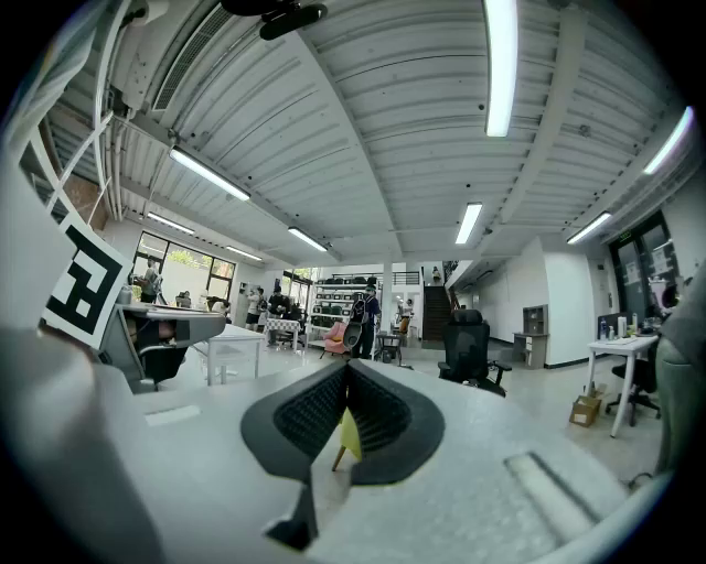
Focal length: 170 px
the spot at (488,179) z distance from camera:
5.3 feet
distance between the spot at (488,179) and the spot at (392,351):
12.4 feet
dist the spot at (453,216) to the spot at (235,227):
15.1 feet
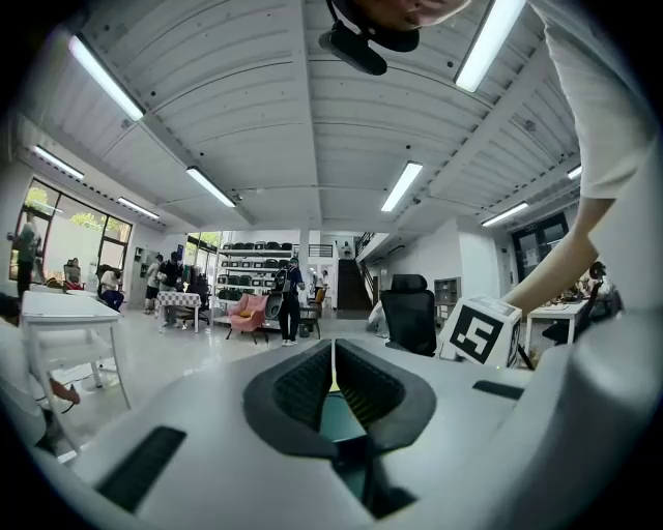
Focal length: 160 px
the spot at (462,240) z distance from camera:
9.7 feet
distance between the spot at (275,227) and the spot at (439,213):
13.2 feet
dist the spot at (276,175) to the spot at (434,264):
13.9 feet
